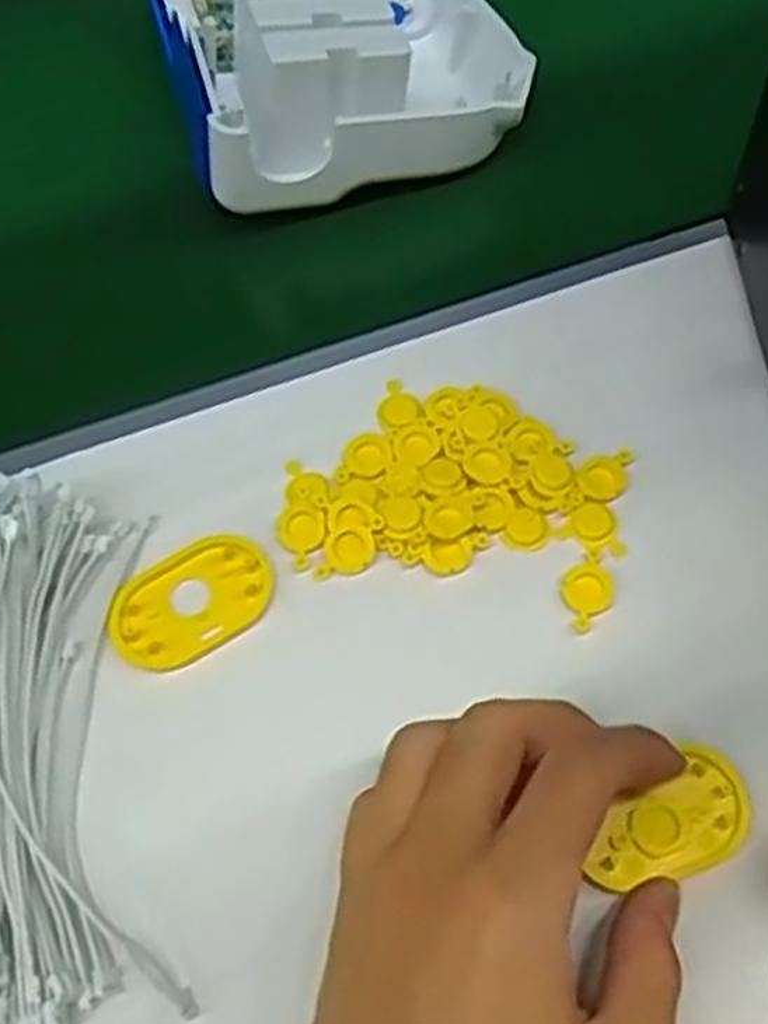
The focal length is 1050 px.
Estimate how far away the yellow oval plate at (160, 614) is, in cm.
35.7
